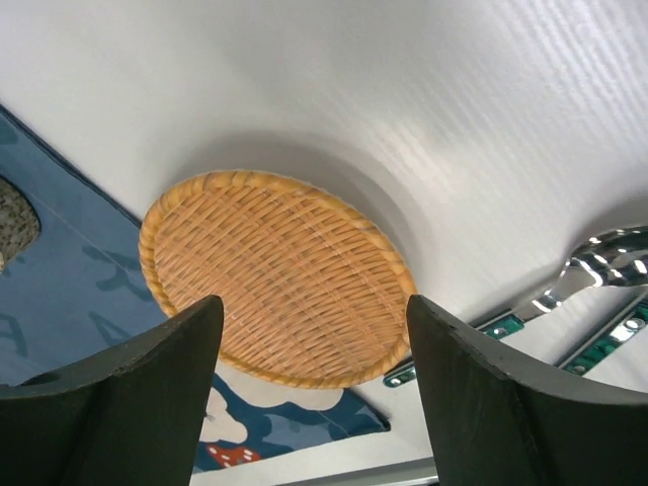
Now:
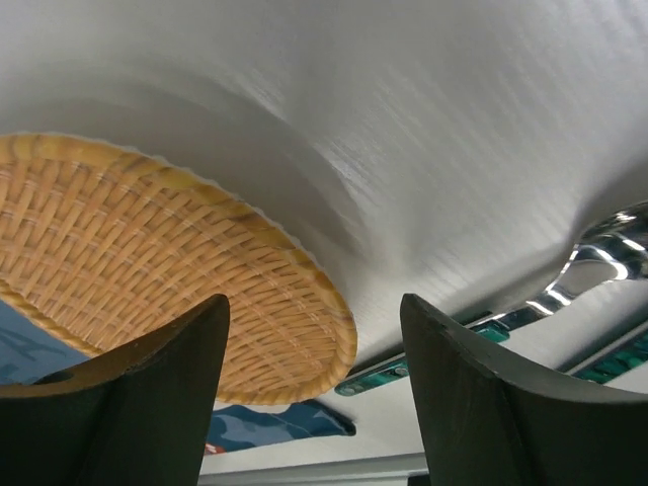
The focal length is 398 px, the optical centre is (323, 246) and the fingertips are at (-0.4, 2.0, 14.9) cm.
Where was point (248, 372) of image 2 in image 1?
[320, 359]
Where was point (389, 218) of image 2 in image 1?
[448, 233]
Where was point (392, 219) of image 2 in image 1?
[450, 234]
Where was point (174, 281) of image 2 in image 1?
[283, 280]
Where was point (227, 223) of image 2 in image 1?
[351, 233]
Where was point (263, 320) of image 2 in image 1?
[345, 312]
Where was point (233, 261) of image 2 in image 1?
[339, 263]
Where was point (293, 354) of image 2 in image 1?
[362, 342]
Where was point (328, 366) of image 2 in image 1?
[391, 349]
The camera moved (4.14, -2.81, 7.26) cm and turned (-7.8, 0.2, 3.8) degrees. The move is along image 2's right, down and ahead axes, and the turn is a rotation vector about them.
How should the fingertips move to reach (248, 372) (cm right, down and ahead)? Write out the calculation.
In image 1: (320, 359)
Lens distortion: small
With the camera's turn undone = (320, 359) rotated by (7.8, -0.2, -3.8) degrees = (324, 302)
Shift in x = 324 - 248 = 76 px
Pixels from centre = 324 - 323 = 1 px
Depth = (focal length × move right - pixels from centre × move ahead) / shift = (398 × 4.14 - 1 × 7.26) / 76 = (1647.72 - 7.26) / 76 = 1640.46 / 76 = 21.6 cm
Right of the camera = (x - centre x) × depth / focal length = (248 - 323) × 21.6 / 398 = -4.1 cm
Down from the camera = (y - centre y) × depth / focal length = (372 - 246) × 21.6 / 398 = 6.8 cm
From the fingertips = (right, down, depth) - fingertips = (-4.1, 6.8, 21.6) - (-0.4, 2.0, 14.9) = (-3.7, 4.8, 6.7) cm
Would closing now pinch that exact spot? no
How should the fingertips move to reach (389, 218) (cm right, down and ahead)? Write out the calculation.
In image 1: (448, 233)
Lens distortion: small
With the camera's turn undone = (448, 233) rotated by (7.8, -0.2, -3.8) degrees = (445, 170)
Shift in x = 445 - 389 = 56 px
Pixels from centre = 445 - 323 = 122 px
Depth = (focal length × move right - pixels from centre × move ahead) / shift = (398 × 4.14 - 122 × 7.26) / 56 = (1647.72 - 885.72) / 56 = 762 / 56 = 13.6 cm
Right of the camera = (x - centre x) × depth / focal length = (389 - 323) × 13.6 / 398 = 2.3 cm
Down from the camera = (y - centre y) × depth / focal length = (218 - 246) × 13.6 / 398 = -1.0 cm
From the fingertips = (right, down, depth) - fingertips = (2.3, -1.0, 13.6) - (-0.4, 2.0, 14.9) = (2.7, -3.0, -1.3) cm
Would closing now pinch that exact spot? no
